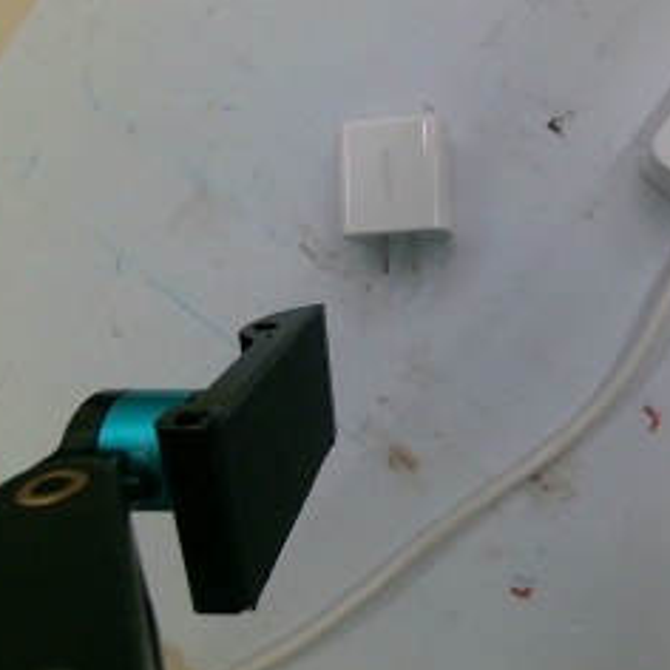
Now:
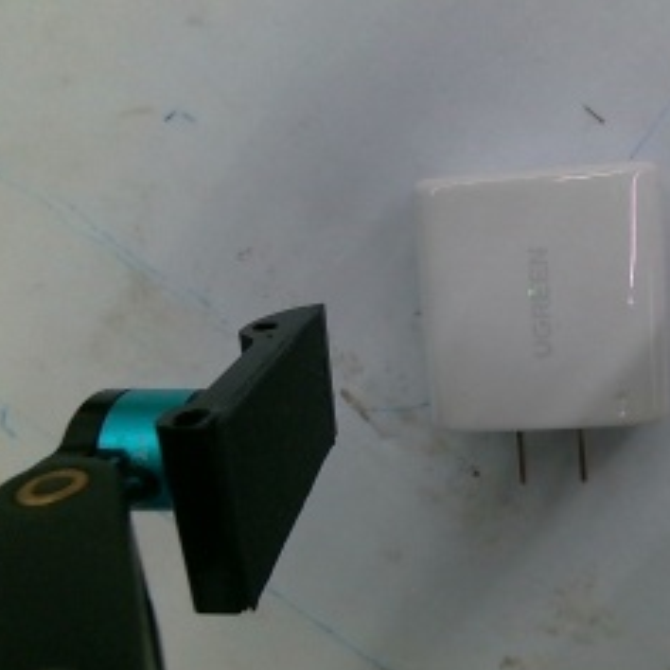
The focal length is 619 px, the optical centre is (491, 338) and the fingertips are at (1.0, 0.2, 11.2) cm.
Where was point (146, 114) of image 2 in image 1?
[215, 107]
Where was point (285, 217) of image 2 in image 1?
[279, 155]
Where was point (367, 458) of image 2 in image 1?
[311, 282]
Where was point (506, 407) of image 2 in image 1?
[373, 223]
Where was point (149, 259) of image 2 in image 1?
[208, 177]
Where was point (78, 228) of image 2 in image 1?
[173, 162]
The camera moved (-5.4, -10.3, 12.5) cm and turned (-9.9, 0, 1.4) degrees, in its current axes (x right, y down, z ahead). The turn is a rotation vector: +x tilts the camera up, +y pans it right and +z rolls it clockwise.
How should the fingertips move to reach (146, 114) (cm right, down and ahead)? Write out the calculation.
Same point in image 1: (215, 107)
Lens distortion: small
Without the rotation = (215, 107) rotated by (9.9, 0, -1.4) degrees = (184, -17)
Parallax in y = -17 − 114 = -131 px
Pixels from centre = -17 − 338 = -355 px
Depth = (focal length × move down − pixels from centre × move ahead) / parallax = (619 × (-10.3) − (-355) × 12.5) / (-131) = (-6375.7 − (-4437.5)) / (-131) = -1938.2 / (-131) = 14.8 cm
Right of the camera ≈ -8.4 cm
Down from the camera ≈ -5.4 cm
From the fingertips = (right, down, depth) − fingertips = (-8.4, -5.4, 14.8) − (1.0, 0.2, 11.2) = (-9.4, -5.6, 3.6) cm
Would the fingertips close on that exact spot? no
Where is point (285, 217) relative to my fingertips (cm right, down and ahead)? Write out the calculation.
Same point in image 1: (279, 155)
Lens distortion: small
Without the rotation = (279, 155) rotated by (9.9, 0, -1.4) degrees = (258, 37)
Parallax in y = 37 − 217 = -180 px
Pixels from centre = 37 − 338 = -301 px
Depth = (focal length × move down − pixels from centre × move ahead) / parallax = (619 × (-10.3) − (-301) × 12.5) / (-180) = (-6375.7 − (-3762.5)) / (-180) = -2613.2 / (-180) = 14.5 cm
Right of the camera = (x − centre x) × depth / focal length = (285 − 491) × 14.5 / 619 = -4.8 cm
Down from the camera = (y − centre y) × depth / focal length = (217 − 338) × 14.5 / 619 = -2.8 cm
From the fingertips = (right, down, depth) − fingertips = (-4.8, -2.8, 14.5) − (1.0, 0.2, 11.2) = (-5.8, -3.0, 3.3) cm
Would the fingertips close on that exact spot? no
